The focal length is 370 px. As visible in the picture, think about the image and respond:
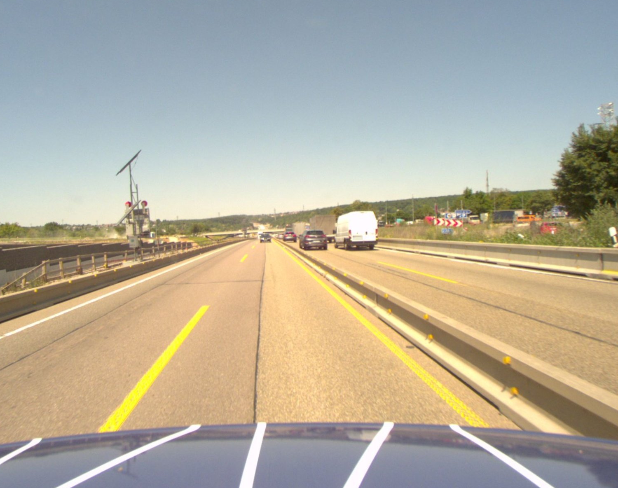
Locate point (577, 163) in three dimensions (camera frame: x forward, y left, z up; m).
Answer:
(31.42, -20.10, 6.20)

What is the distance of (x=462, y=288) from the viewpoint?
10.6 m

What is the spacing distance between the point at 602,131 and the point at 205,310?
1403 inches

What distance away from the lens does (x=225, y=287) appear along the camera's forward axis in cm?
1124

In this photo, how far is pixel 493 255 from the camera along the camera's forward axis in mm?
15902

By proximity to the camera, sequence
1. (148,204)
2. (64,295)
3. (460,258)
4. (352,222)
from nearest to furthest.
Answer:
(64,295) < (460,258) < (148,204) < (352,222)

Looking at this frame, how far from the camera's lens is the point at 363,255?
23.4m

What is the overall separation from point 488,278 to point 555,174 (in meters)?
27.4

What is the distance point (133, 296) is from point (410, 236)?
2039cm

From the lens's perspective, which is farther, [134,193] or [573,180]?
[573,180]

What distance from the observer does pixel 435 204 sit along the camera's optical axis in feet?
91.8

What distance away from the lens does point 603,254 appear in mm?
10971

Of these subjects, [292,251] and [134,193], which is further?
[292,251]

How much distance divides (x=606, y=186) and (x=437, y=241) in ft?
62.4

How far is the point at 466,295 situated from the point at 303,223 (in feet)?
210

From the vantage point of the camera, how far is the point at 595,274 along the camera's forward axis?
11.3 meters

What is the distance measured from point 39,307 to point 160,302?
2760 millimetres

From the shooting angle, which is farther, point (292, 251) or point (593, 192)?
point (593, 192)

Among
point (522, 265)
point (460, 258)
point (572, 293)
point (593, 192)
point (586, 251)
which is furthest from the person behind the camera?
point (593, 192)

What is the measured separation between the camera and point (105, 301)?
31.3ft

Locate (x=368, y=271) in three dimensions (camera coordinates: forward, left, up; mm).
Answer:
(14930, -2155, -1030)

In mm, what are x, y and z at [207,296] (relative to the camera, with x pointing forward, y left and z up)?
(9646, 2753, -1381)

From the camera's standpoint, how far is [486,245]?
16.7 meters
